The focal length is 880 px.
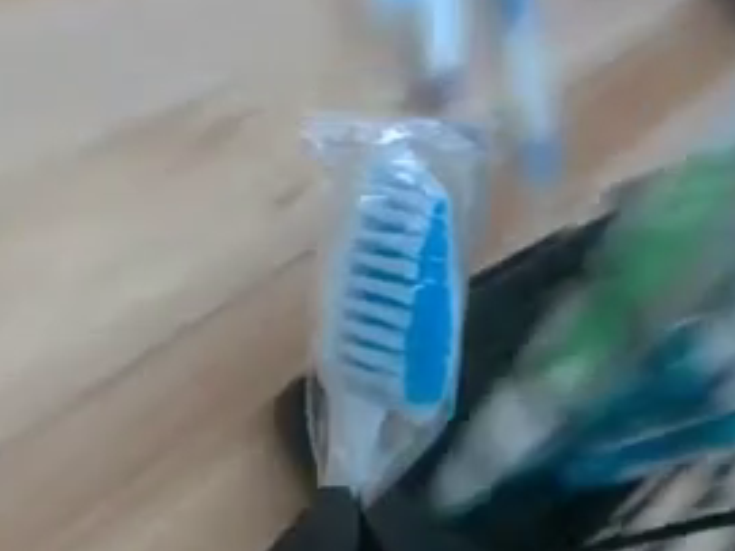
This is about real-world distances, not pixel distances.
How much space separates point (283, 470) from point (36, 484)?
0.208 feet

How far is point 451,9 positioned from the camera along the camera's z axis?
0.35 meters

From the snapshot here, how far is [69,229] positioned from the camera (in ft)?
0.69

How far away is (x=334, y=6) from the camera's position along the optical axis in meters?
0.31

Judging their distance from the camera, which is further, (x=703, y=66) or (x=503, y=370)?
(x=703, y=66)

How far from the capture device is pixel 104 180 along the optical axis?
8.72 inches

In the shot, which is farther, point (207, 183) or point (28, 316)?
point (207, 183)

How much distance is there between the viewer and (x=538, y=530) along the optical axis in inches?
9.12

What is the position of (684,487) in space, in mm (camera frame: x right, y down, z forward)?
(111, 75, 317)

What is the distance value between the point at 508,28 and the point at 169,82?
16.9cm

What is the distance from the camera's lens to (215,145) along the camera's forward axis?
249mm

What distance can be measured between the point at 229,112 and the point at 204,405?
0.09m

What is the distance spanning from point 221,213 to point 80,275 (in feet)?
0.16

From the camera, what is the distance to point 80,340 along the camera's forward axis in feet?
0.65

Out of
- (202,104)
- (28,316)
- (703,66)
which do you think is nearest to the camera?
(28,316)

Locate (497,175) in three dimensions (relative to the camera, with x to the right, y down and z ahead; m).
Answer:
(0.045, -0.035, 0.323)

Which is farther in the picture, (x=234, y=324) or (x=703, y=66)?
(x=703, y=66)

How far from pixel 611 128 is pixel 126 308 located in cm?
24.9

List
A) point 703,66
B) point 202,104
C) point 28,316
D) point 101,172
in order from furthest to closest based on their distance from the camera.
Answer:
point 703,66
point 202,104
point 101,172
point 28,316

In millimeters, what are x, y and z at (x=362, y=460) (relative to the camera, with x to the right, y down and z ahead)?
(-1, 23, 108)

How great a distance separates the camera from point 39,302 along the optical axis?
0.20 m

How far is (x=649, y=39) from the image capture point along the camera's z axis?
44.4 cm

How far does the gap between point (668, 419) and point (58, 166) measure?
0.16 meters
